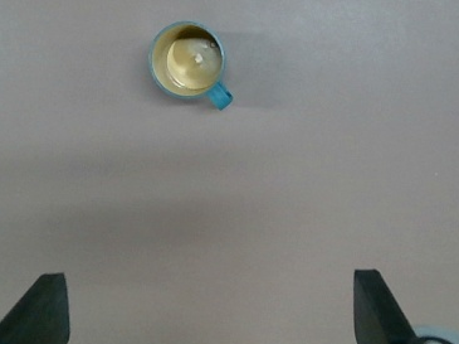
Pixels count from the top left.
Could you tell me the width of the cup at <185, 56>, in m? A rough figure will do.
0.09 m
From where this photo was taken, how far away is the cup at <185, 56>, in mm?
622 mm
